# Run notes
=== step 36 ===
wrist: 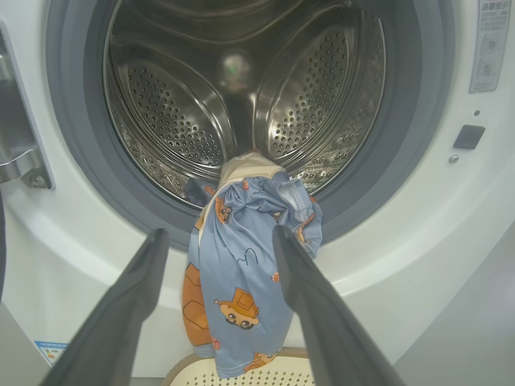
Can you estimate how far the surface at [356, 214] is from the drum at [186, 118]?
42.6 centimetres.

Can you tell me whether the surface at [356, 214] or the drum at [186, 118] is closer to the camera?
The surface at [356, 214].

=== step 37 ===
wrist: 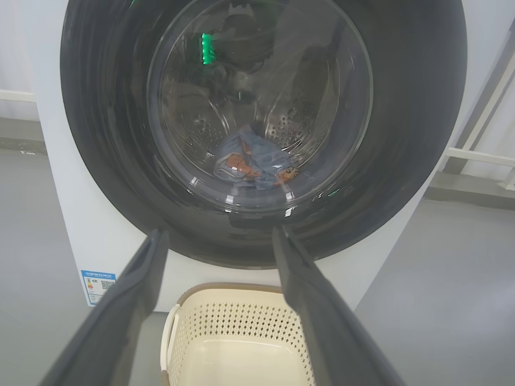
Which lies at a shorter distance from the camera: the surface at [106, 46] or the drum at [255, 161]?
The surface at [106, 46].

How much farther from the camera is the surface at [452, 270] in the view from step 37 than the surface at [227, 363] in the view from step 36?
60.7 centimetres.

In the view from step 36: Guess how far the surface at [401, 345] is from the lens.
41.6 centimetres.

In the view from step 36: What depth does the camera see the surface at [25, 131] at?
20.0 centimetres.

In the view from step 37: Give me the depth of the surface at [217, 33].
31.5 centimetres.

